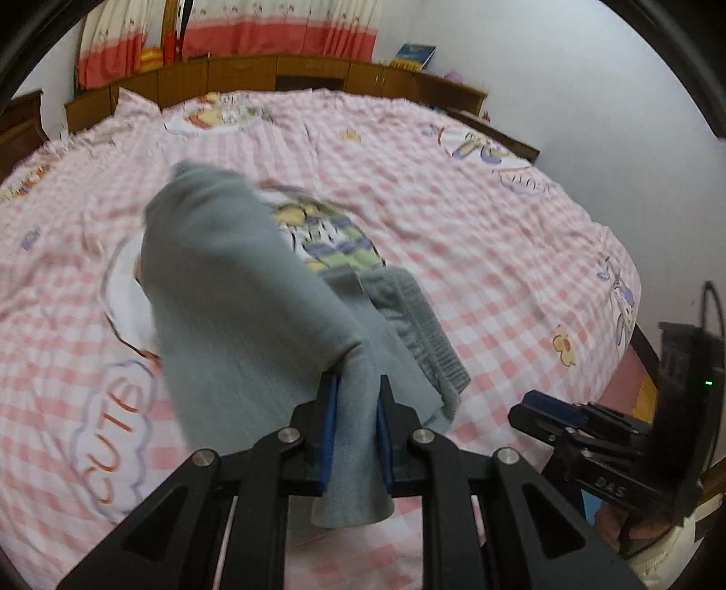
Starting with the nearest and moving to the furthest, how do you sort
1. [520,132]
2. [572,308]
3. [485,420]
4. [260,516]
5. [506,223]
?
[260,516], [485,420], [572,308], [506,223], [520,132]

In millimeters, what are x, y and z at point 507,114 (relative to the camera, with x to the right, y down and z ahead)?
(1156, -1448, 1442)

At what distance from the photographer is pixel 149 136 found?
0.442 meters

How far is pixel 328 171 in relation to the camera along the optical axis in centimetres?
41.4

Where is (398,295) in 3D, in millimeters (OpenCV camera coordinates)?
(40, -12, 230)

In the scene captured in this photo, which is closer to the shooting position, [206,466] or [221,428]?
[206,466]

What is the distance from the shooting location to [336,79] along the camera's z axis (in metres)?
1.698

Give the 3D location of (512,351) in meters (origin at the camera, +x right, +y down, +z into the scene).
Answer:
(0.164, 0.042, 0.246)

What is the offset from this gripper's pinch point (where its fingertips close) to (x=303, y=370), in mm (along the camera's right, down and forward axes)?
(-23, -5, 2)

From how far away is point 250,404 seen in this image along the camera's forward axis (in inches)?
5.30

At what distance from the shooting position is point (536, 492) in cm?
5.0

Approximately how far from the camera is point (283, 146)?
1.456ft

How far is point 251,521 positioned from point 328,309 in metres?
0.098

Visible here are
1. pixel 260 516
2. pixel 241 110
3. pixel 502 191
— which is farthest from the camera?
pixel 241 110

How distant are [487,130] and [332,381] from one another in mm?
1946

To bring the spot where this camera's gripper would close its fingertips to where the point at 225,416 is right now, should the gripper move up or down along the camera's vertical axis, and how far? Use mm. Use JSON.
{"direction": "down", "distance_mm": 24}

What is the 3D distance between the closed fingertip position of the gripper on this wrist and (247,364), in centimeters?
5.6

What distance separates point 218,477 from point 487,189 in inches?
23.57

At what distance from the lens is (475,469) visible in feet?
0.216

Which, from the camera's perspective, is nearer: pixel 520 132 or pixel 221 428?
pixel 221 428

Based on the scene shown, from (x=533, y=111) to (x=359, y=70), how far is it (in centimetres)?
140.6

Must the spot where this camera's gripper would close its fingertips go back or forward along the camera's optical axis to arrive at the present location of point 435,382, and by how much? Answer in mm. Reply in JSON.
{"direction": "forward", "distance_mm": 70}

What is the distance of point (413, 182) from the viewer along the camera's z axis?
0.433m

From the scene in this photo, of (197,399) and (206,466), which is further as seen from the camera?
(197,399)

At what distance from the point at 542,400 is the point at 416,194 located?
351mm

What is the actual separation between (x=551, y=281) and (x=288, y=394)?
0.410m

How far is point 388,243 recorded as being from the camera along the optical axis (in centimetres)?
33.8
